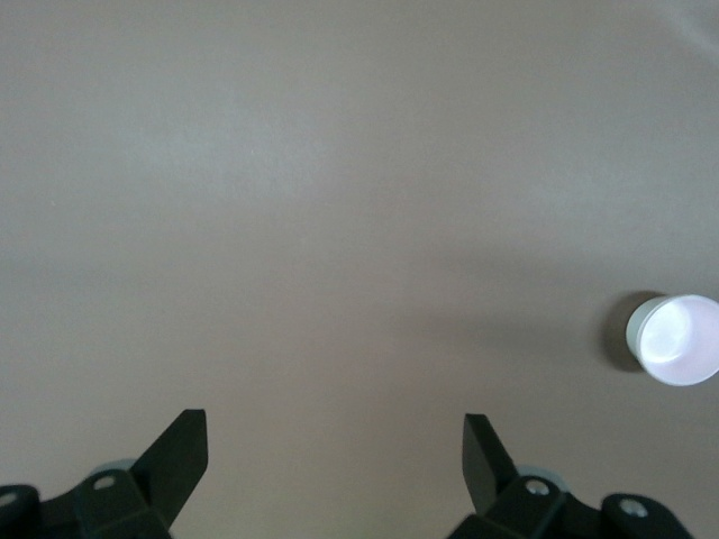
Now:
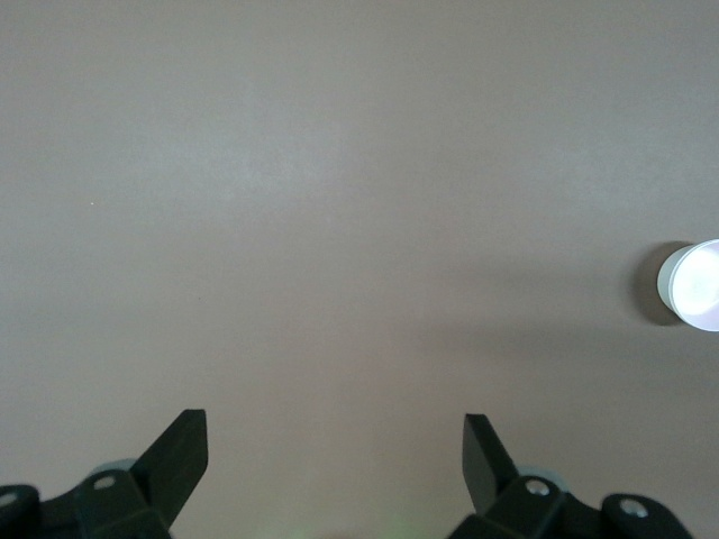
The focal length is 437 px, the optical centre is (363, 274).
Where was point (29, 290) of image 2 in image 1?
out of view
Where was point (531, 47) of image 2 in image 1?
[524, 84]
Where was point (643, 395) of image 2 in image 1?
[603, 437]
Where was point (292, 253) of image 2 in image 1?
[264, 272]
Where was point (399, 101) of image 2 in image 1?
[386, 126]
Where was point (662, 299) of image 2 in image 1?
[628, 346]
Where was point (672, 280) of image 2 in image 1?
[641, 329]
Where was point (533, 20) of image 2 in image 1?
[527, 57]
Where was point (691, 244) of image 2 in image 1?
[664, 295]
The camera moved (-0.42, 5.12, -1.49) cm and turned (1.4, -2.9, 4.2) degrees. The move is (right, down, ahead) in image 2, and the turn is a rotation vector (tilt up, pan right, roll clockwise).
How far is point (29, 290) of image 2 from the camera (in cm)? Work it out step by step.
Match in image 1: out of view, so can't triangulate
Depth by eye ≈ 65.4 cm
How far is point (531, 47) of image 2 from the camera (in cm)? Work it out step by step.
Match in image 1: (524, 84)
Lens distortion: small
With the camera's turn undone = (524, 84) rotated by (-1.4, 2.9, -4.2) degrees = (533, 81)
Parallax in y = 81 - 47 = 34 px
Pixels from centre = 81 - 274 = -193 px
Depth = (focal length · move down - pixels from centre · move ahead) / parallax = (437 · 5.12 - (-193) · (-1.49)) / 34 = (2237.44 - 287.57) / 34 = 1949.87 / 34 = 57.3 cm
